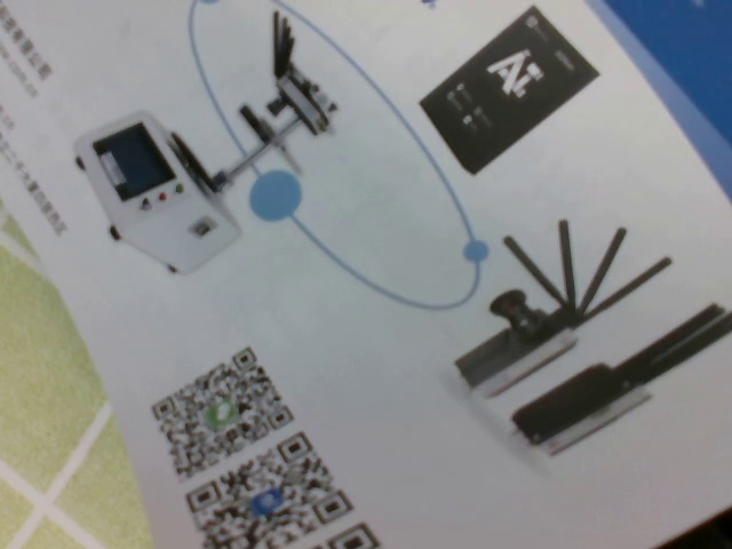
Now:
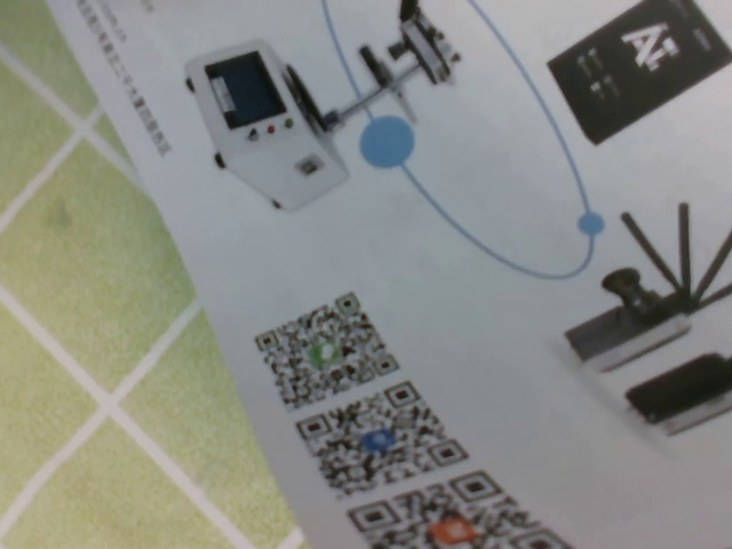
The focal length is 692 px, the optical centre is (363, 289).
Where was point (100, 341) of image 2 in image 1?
[28, 441]
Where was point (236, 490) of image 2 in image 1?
out of view
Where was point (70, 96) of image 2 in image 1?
out of view
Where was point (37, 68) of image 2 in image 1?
out of view
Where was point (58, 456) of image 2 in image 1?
out of view
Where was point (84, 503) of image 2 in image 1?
out of view
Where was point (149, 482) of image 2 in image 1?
out of view
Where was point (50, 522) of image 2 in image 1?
out of view
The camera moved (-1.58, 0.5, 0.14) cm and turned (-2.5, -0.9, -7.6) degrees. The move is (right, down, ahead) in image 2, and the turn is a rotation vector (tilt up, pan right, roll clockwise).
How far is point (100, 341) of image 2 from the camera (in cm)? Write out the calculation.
Same point in image 1: (28, 441)
Lens distortion: small
With the camera's turn undone = (28, 441) rotated by (2.5, 0.9, 7.6) degrees = (29, 365)
Shift in x = 29 - 100 = -71 px
Pixels from centre = 29 - 363 = -334 px
Depth = (focal length · move right - pixels from centre · move ahead) / shift = (692 · (-1.58) - (-334) · 0.14) / (-71) = (-1093.36 - (-46.76)) / (-71) = -1046.6 / (-71) = 14.7 cm
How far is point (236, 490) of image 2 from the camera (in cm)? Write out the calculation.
Same point in image 1: out of view, so can't triangulate
Depth ≈ 14.1 cm
